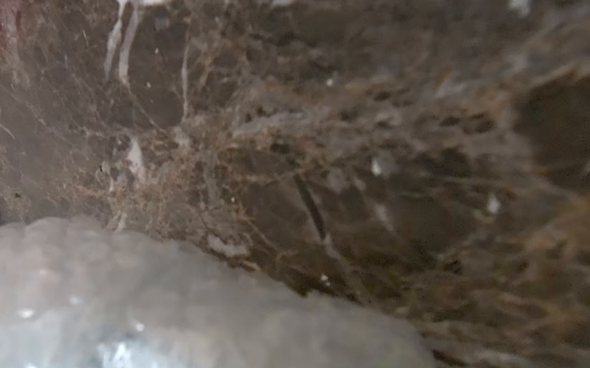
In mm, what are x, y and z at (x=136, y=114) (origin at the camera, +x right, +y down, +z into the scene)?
(-55, -23, 119)

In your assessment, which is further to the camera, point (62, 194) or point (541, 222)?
point (62, 194)

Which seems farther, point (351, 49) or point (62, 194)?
point (62, 194)

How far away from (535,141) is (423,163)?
0.02m

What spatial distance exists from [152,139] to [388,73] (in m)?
0.07

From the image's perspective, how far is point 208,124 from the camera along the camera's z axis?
10.6 cm

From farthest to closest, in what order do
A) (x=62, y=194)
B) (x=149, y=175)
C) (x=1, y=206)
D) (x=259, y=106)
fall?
(x=1, y=206) → (x=62, y=194) → (x=149, y=175) → (x=259, y=106)

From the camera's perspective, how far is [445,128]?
0.08 metres

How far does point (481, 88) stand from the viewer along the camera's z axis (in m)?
0.08

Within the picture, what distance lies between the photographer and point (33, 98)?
0.15 meters

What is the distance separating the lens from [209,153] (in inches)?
4.23

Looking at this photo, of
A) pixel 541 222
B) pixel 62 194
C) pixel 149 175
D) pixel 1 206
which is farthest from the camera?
pixel 1 206

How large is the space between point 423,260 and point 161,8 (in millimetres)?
95

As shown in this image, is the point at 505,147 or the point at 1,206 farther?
the point at 1,206

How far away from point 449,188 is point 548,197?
1.5 cm

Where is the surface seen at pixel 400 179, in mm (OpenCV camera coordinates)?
(21, 0, 85)

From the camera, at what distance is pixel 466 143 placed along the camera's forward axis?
0.08 metres

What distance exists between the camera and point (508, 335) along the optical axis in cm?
8.1

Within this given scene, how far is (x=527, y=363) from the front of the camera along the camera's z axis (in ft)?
0.26

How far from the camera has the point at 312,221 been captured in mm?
96

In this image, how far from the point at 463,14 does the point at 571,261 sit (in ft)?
0.15

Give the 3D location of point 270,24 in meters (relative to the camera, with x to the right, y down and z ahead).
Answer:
(-0.007, -0.035, 0.092)
